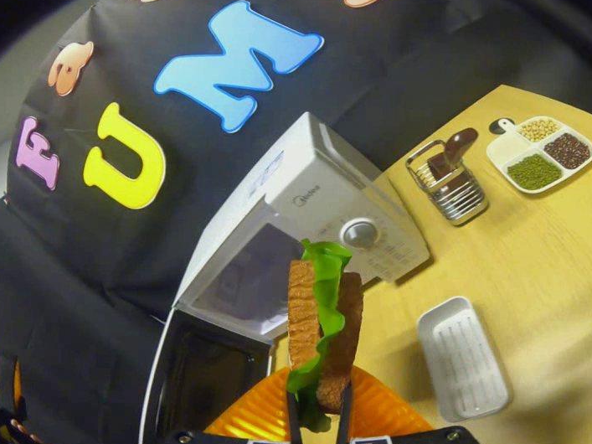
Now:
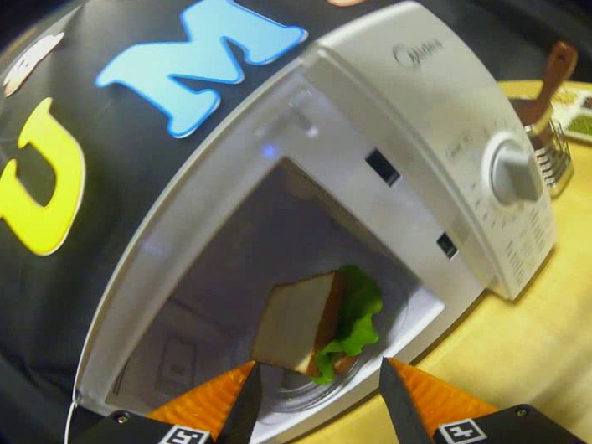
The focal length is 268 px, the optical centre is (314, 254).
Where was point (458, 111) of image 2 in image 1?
[324, 215]
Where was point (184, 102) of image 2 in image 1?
[230, 106]
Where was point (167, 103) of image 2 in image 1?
[217, 107]
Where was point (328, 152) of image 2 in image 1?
[280, 222]
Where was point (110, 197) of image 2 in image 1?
[183, 172]
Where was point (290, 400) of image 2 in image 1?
[282, 307]
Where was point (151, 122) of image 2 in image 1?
[208, 121]
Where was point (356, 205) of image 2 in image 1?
[294, 236]
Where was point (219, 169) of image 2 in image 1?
[242, 227]
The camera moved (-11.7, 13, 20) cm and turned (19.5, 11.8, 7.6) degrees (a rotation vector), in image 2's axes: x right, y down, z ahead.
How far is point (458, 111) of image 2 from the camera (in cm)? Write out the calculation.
Same point in image 1: (324, 215)
Lens distortion: too large to triangulate
Depth ≈ 9.4 cm
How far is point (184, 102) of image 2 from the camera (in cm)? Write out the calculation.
Same point in image 1: (230, 106)
Lens distortion: too large to triangulate
Depth ≈ 35.0 cm
